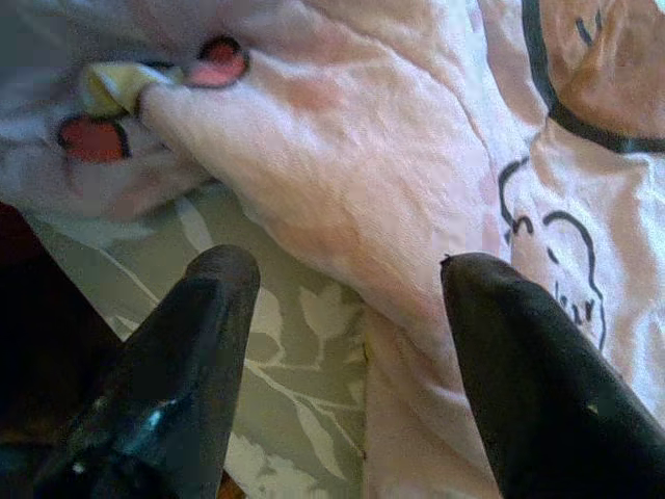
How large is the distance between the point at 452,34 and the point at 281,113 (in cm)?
5.7

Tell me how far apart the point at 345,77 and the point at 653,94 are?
0.510 feet

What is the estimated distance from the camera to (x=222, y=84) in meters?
0.132

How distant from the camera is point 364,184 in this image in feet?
0.379

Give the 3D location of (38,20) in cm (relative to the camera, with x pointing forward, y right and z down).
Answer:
(13.9, -9.8, -7.5)

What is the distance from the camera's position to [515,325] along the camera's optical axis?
0.226 ft

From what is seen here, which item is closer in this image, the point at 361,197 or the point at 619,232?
the point at 361,197

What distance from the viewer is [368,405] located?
0.146 meters

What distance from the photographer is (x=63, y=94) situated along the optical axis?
0.145 m

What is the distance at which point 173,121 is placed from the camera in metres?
0.130

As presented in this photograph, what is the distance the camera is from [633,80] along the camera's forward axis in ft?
0.616

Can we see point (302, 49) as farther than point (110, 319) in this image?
No

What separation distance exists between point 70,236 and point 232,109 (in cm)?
11.0

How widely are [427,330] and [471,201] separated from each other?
3.9cm

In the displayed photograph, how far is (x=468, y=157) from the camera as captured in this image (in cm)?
12.3

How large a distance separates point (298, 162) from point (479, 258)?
5.4 cm

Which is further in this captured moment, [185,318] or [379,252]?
[379,252]

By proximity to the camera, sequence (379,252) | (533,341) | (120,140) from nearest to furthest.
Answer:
(533,341) → (379,252) → (120,140)

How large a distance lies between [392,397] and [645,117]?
17.3 cm

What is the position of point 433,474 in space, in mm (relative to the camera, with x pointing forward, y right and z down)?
(130, 32, 72)

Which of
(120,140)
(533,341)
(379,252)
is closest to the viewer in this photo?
(533,341)

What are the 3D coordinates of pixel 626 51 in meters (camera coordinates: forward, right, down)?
(0.188, 0.134, -0.088)

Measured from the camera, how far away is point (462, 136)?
124mm
